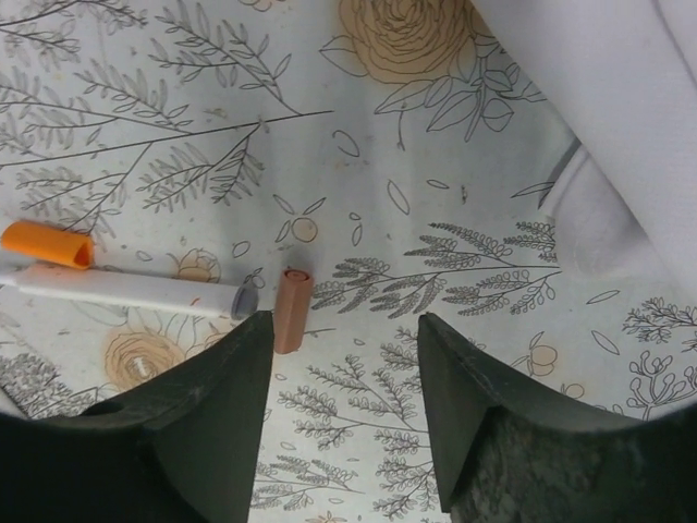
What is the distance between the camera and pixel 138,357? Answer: 20.0 cm, roughly.
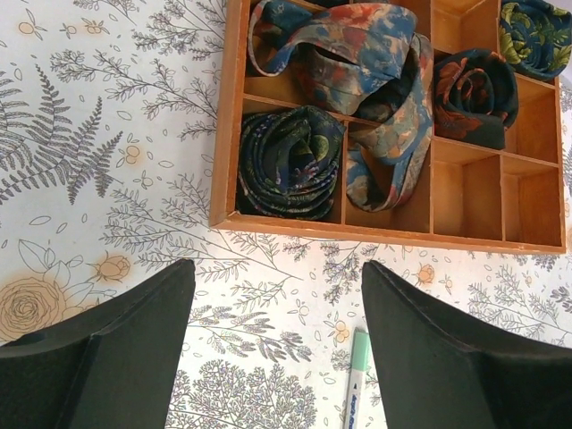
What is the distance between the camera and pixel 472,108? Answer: 35.6 cm, roughly.
